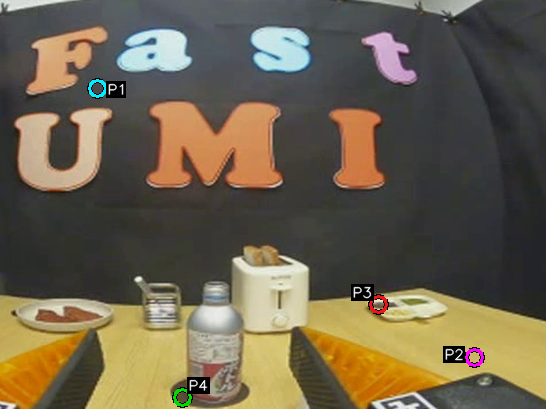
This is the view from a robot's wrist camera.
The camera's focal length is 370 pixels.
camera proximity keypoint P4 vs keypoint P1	keypoint P4
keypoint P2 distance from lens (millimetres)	496
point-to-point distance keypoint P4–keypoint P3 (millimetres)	550
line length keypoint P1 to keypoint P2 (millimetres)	1160
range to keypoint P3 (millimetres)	822
